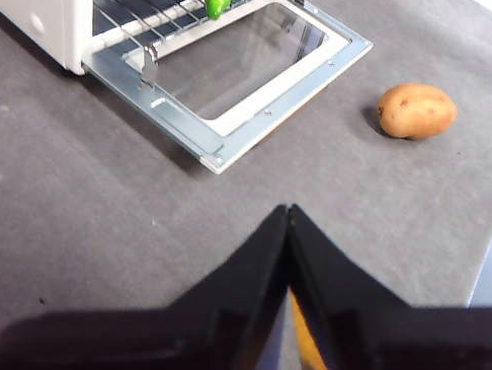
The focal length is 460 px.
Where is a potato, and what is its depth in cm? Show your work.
Pixel: (418, 112)
Opposite edges: (413, 83), (413, 140)
Apparent size = 140 − 83 = 57 px
Real size ≈ 6.4 cm
Depth = focal length × real size / apparent size = 460 × 6.4 / 57 = 51.6 cm
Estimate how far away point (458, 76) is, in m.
0.666
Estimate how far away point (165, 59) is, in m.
0.497
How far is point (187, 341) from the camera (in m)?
0.053
